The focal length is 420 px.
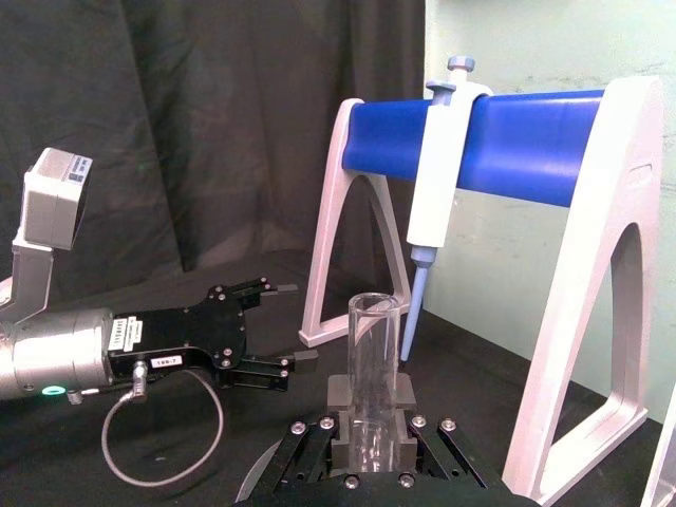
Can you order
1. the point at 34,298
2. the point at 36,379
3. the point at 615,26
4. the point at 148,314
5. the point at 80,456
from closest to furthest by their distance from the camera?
the point at 34,298, the point at 36,379, the point at 148,314, the point at 80,456, the point at 615,26

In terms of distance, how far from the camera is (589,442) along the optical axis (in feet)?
1.081

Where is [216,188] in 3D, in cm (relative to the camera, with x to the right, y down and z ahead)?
(-21.6, -11.7, 73.9)

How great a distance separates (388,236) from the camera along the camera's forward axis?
0.526m

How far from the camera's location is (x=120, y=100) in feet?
2.005

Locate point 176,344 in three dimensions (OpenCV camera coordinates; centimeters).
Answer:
(-11.8, 6.7, 30.5)

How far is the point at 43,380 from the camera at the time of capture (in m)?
0.277

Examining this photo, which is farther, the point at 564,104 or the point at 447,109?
the point at 447,109

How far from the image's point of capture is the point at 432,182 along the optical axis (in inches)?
11.80

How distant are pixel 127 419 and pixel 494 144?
15.80 inches

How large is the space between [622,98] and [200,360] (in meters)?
0.319

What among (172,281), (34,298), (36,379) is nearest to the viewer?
(34,298)

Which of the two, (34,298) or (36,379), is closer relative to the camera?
(34,298)

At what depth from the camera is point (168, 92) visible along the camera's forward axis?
648mm

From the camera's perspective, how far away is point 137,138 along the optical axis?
640 mm

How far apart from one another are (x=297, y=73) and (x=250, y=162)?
17.7 cm

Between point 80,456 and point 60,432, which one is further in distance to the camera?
point 60,432

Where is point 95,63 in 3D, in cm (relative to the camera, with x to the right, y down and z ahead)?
(-34.0, -26.8, 57.9)

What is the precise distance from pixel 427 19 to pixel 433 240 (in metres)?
0.651

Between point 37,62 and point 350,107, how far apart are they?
434 mm

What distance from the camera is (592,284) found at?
0.234 metres

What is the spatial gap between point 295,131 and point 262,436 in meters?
0.558

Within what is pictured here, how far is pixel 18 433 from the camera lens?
0.385 metres
